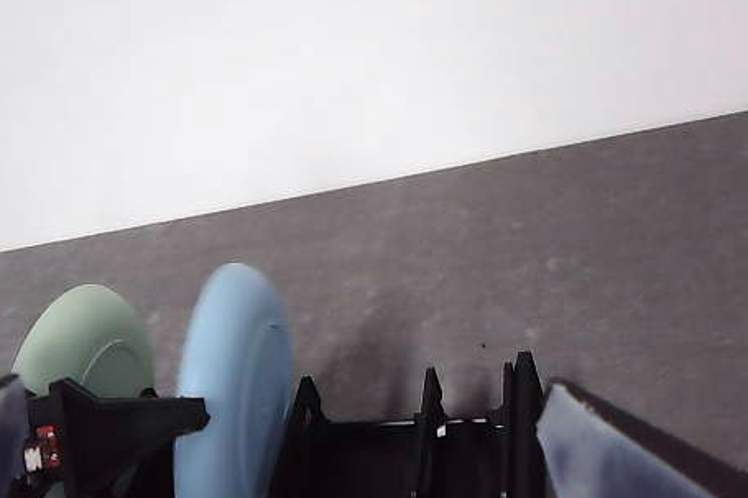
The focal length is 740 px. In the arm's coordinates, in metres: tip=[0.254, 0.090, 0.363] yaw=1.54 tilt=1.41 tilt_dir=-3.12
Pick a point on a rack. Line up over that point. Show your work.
Rack: pixel (406, 484)
Where the gripper would land: below the picture
Error right in the picture ≈ -0.011 m
Error up in the picture ≈ 0.213 m
Picture right, in the arm's axes = (cos(yaw), sin(yaw)) = (cos(1.54), sin(1.54)) = (0.031, 1.000)
Picture up, in the arm's axes = (-sin(yaw), cos(yaw)) = (-1.000, 0.031)
Move = error right × picture right + error up × picture up = -0.011 × (0.031, 1.000) + 0.213 × (-1.000, 0.031) = (-0.213, -0.004) m
Goal = tip + move = (0.254, 0.090) + (-0.213, -0.004) = (0.041, 0.086) m
Distance to move = √((-0.213)² + (-0.004)²) = 0.213 m
Lined up already (within 0.02 m)? 0.213 ≥ 0.02, so no
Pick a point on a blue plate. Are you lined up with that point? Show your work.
Blue plate: pixel (234, 403)
Where the gripper would land: below the picture
Error right in the picture ≈ -0.095 m
Error up in the picture ≈ 0.232 m
Picture right, in the arm's axes = (cos(yaw), sin(yaw)) = (cos(1.54), sin(1.54)) = (0.031, 1.000)
Picture up, in the arm's axes = (-sin(yaw), cos(yaw)) = (-1.000, 0.031)
Move = error right × picture right + error up × picture up = -0.095 × (0.031, 1.000) + 0.232 × (-1.000, 0.031) = (-0.235, -0.088) m
Goal = tip + move = (0.254, 0.090) + (-0.235, -0.088) = (0.019, 0.002) m
Distance to move = √((-0.235)² + (-0.088)²) = 0.251 m
Lined up (within 0.02 m)? 0.251 ≥ 0.02, so no
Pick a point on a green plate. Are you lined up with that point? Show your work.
Green plate: pixel (79, 354)
Where the gripper would land: below the picture
Error right in the picture ≈ -0.207 m
Error up in the picture ≈ 0.304 m
Picture right, in the arm's axes = (cos(yaw), sin(yaw)) = (cos(1.54), sin(1.54)) = (0.031, 1.000)
Picture up, in the arm's axes = (-sin(yaw), cos(yaw)) = (-1.000, 0.031)
Move = error right × picture right + error up × picture up = -0.207 × (0.031, 1.000) + 0.304 × (-1.000, 0.031) = (-0.310, -0.198) m
Goal = tip + move = (0.254, 0.090) + (-0.310, -0.198) = (-0.056, -0.108) m
Distance to move = √((-0.310)² + (-0.198)²) = 0.368 m
Lined up (within 0.02 m)? 0.368 ≥ 0.02, so no
